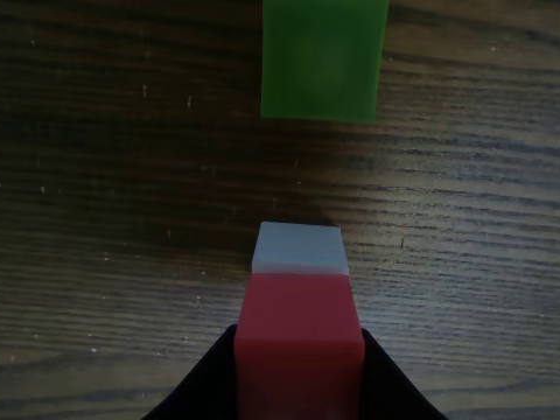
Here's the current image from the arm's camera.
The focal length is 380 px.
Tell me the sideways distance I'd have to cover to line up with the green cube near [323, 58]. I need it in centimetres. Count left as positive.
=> -0.5
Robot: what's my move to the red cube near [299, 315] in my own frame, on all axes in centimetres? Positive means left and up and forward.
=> (-0.2, 1.8, -0.7)
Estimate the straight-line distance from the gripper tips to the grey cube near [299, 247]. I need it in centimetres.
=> 2.8
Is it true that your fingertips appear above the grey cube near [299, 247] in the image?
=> no
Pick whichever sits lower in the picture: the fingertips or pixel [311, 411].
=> pixel [311, 411]
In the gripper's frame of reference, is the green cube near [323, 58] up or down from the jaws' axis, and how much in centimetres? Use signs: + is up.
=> 6.8
